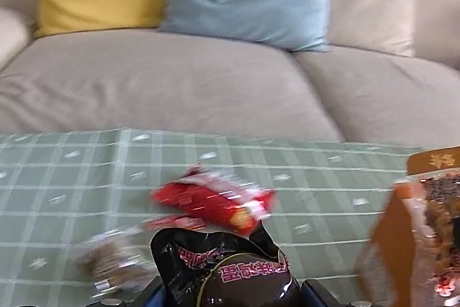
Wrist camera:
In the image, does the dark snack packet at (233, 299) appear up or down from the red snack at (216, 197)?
down
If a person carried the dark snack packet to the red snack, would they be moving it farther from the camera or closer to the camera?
farther
